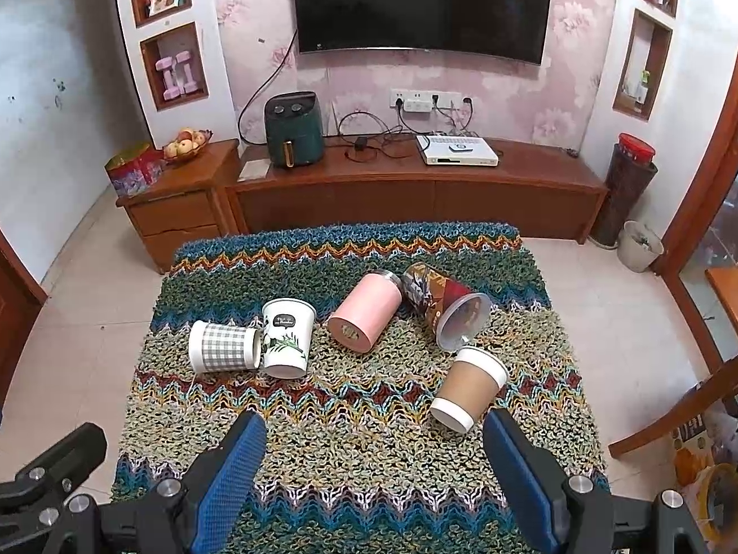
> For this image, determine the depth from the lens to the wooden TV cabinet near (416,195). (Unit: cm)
136.6 centimeters
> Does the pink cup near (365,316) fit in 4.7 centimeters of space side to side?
no
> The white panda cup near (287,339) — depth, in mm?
411 millimeters
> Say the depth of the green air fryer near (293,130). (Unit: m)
1.182 meters
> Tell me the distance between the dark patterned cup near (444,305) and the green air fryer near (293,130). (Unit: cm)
112.5 centimeters
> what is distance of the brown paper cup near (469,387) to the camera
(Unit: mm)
371 millimeters
